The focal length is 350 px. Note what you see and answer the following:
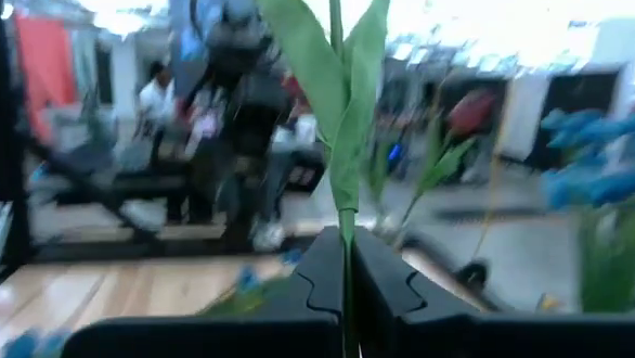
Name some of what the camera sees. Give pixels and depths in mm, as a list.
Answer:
- long green-stemmed held flower (338, 149): 112 mm

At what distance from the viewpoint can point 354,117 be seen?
11.2cm

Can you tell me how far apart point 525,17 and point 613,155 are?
205.79 inches

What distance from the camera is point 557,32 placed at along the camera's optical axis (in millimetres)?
4500

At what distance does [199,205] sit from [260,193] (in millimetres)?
632

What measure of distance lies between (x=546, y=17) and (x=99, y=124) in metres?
5.270

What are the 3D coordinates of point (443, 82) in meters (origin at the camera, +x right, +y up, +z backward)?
(1.694, 1.289, -4.741)

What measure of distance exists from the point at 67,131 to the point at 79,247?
0.493m

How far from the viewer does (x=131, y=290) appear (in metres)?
0.543

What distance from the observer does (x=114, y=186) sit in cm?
87.7

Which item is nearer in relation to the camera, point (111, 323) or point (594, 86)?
point (111, 323)

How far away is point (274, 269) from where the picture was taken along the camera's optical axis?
2.110 feet

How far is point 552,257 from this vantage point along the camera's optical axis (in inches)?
116.58

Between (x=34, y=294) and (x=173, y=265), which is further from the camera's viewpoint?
(x=173, y=265)

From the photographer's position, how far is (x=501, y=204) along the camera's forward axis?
4444mm

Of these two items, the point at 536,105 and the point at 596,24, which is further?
the point at 536,105

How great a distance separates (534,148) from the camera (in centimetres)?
562.5

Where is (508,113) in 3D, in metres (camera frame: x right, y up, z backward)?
(3.009, 1.032, -5.553)
